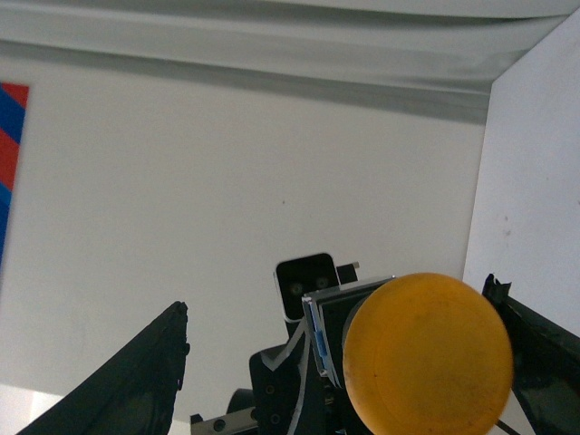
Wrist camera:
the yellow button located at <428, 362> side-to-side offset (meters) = 0.020 to the right
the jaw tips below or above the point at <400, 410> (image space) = above
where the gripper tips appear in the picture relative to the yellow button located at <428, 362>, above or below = above
